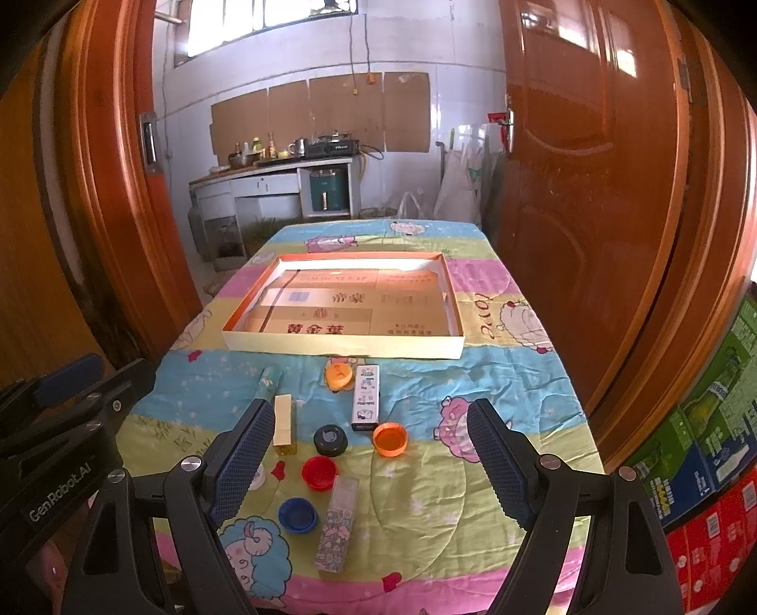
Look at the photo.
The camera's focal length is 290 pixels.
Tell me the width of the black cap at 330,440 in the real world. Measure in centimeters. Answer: Roughly 2.9cm.
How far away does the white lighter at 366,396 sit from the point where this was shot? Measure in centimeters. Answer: Roughly 28.2cm.
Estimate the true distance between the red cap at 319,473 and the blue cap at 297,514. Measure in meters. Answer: Roughly 0.042m.
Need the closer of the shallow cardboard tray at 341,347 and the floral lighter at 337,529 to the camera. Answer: The floral lighter.
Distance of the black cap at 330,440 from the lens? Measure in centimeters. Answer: Roughly 24.1cm.
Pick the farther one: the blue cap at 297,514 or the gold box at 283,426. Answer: The gold box.
